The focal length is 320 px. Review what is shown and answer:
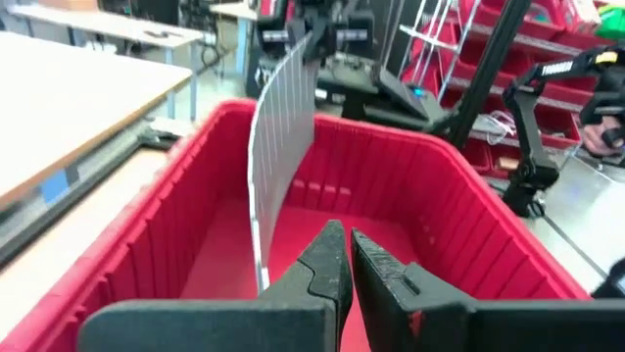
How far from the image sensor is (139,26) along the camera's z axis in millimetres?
2454

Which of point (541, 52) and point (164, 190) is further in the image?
point (541, 52)

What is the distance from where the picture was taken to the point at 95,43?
3363mm

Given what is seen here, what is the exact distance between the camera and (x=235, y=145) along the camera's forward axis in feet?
1.845

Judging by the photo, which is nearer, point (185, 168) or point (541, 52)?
point (185, 168)

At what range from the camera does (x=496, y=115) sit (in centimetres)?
217.7

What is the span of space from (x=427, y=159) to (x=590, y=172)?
167.24 inches

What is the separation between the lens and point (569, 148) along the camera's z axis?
90.73 inches

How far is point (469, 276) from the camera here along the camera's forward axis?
1.390 feet

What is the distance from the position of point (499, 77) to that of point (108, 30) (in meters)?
2.680

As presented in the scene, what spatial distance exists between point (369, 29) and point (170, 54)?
2.210 meters

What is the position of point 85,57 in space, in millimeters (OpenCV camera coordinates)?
(-802, -419, 1119)

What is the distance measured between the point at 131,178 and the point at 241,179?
0.805 feet

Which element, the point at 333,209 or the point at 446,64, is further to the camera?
the point at 446,64

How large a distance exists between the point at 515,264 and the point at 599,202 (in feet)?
11.850

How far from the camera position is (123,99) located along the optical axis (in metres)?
0.888

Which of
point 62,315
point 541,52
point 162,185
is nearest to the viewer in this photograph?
point 62,315

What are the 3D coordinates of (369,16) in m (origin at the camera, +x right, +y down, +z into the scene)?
(0.086, -0.239, 0.474)

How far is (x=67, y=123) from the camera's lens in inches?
28.14

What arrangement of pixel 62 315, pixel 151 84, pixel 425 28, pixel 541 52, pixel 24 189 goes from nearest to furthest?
pixel 62 315, pixel 24 189, pixel 151 84, pixel 541 52, pixel 425 28

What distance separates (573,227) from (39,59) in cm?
338.9

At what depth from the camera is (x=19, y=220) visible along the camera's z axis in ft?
1.611

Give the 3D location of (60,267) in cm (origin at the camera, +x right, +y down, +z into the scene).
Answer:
(-36.0, 13.0, 44.9)
